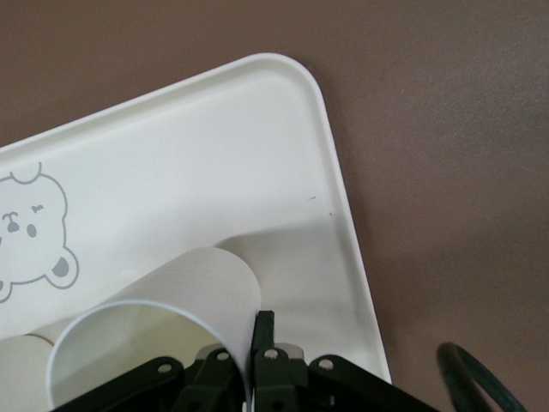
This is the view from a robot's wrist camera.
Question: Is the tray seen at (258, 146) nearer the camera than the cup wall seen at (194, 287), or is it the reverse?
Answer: the cup wall

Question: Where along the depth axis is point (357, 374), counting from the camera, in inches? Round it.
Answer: 4in

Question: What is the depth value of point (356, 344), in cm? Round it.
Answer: 19cm

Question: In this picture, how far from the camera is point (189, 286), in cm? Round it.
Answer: 13cm

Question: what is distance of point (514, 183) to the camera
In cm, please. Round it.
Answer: 17cm

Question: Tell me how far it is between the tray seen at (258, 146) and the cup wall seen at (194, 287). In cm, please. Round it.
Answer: 10cm

